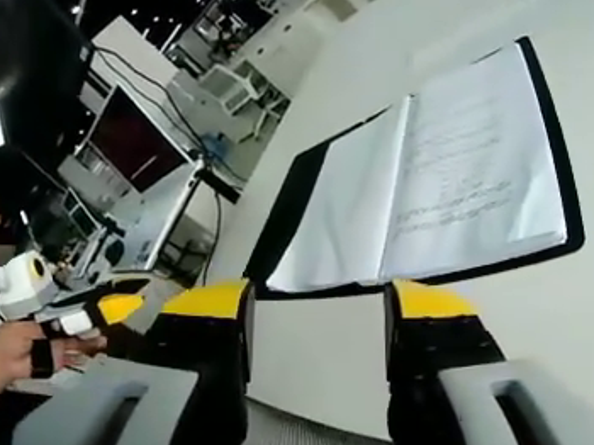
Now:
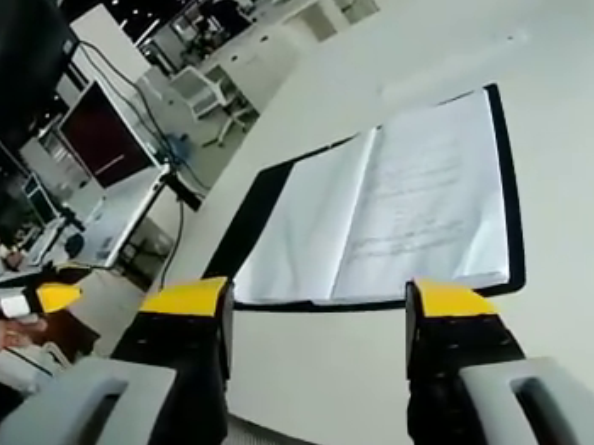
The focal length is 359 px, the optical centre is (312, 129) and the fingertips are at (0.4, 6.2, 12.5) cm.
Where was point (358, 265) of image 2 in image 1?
[406, 240]
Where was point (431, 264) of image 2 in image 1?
[483, 230]
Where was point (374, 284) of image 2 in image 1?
[424, 258]
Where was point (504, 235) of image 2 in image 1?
[557, 191]
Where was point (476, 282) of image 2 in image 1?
[530, 246]
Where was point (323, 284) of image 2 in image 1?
[370, 263]
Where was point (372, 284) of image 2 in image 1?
[422, 258]
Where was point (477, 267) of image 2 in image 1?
[532, 229]
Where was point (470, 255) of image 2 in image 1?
[523, 216]
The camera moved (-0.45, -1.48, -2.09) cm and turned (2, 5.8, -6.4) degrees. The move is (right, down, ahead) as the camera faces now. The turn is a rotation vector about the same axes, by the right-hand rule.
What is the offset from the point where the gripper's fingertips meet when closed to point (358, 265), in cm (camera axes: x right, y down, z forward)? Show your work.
Match in image 1: (406, 240)
Lens distortion: small
With the camera's turn undone = (406, 240) rotated by (-2, -5.8, 6.4) degrees = (356, 259)
Parallax in y = 259 − 265 = -6 px, too small to triangulate
Estimated depth ≈ 36.0 cm
Right of the camera ≈ 5.0 cm
Down from the camera ≈ 14.4 cm
Offset = (right, down, depth) − fingertips = (5.0, 14.4, 36.0) − (0.4, 6.2, 12.5) = (4.6, 8.2, 23.5) cm
If I closed now, would that point be between the fingertips? no
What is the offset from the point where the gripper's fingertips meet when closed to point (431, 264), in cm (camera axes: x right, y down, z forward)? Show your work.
Match in image 1: (483, 230)
Lens distortion: too large to triangulate
Estimated depth ≈ 30.3 cm
Right of the camera ≈ 11.1 cm
Down from the camera ≈ 12.4 cm
Offset = (right, down, depth) − fingertips = (11.1, 12.4, 30.3) − (0.4, 6.2, 12.5) = (10.7, 6.2, 17.8) cm
If I closed now, would that point be between the fingertips? no
